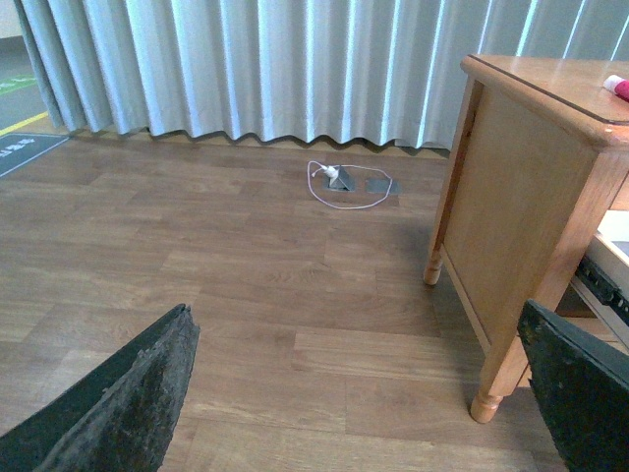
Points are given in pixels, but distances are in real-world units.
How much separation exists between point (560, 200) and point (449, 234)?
426mm

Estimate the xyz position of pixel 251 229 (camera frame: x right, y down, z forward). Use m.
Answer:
(-0.194, -0.037, 1.203)

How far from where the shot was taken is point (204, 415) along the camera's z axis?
67.5cm

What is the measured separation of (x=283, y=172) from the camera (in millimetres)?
1574

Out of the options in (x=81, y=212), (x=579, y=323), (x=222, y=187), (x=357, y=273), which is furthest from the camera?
(x=222, y=187)

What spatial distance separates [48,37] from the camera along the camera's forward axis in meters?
1.57

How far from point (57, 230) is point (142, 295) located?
0.45m

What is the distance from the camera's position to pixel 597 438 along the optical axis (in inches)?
2.94

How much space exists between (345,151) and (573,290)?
4.583 feet

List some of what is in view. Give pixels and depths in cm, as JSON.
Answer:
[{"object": "table leg", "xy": [495, 379], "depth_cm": 59.3}, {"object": "floor socket", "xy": [345, 180], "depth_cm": 152.8}]

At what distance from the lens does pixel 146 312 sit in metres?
0.89

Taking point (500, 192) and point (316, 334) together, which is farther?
point (316, 334)

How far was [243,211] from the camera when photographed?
129.9cm

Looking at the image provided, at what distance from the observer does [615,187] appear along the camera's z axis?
1.318ft

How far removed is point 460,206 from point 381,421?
443mm

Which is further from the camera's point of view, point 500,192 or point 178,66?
point 178,66

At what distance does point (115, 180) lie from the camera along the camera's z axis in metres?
1.47

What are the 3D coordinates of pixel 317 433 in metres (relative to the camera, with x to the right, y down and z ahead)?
(0.006, 0.320, 0.654)
